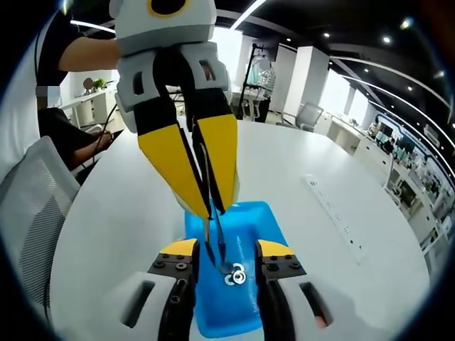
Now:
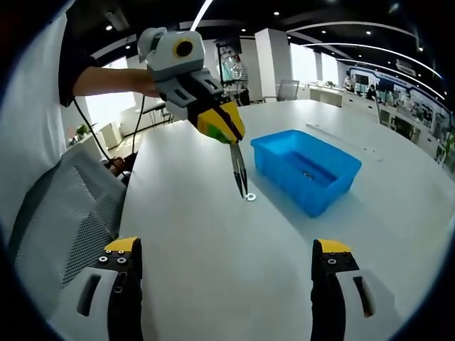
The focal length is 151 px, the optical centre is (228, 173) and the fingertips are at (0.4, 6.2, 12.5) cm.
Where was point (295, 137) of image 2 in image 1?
[260, 212]
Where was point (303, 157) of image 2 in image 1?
[259, 240]
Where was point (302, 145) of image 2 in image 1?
[262, 224]
